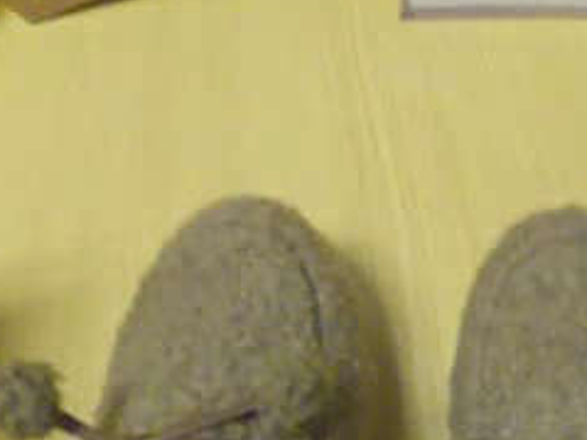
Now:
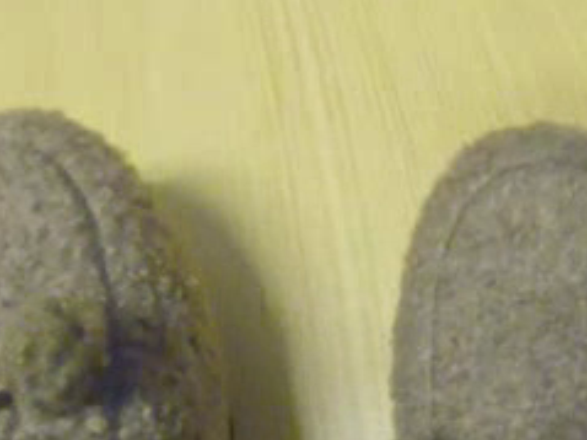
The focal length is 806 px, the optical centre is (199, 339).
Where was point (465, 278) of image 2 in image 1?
[500, 326]
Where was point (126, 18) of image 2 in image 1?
[232, 115]
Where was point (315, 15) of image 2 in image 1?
[393, 116]
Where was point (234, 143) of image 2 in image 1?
[324, 225]
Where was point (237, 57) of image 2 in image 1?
[327, 152]
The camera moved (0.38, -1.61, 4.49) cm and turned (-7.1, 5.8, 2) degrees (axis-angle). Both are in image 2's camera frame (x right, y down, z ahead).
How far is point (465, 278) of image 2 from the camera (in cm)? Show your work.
Same point in image 1: (500, 326)
Lens distortion: too large to triangulate
Depth by eye ≈ 14.1 cm
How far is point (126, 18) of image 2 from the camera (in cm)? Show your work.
Same point in image 1: (232, 115)
Lens distortion: too large to triangulate
Depth by eye ≈ 28.4 cm
